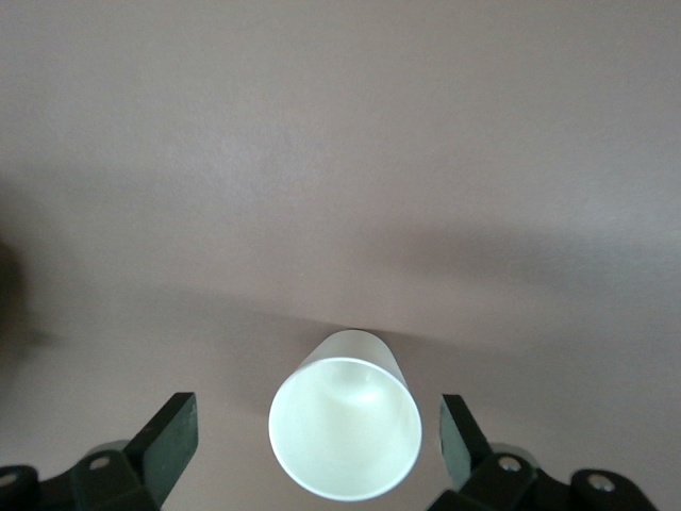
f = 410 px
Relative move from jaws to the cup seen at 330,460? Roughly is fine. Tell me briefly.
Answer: Roughly 3 mm right, 53 mm down and 57 mm forward.
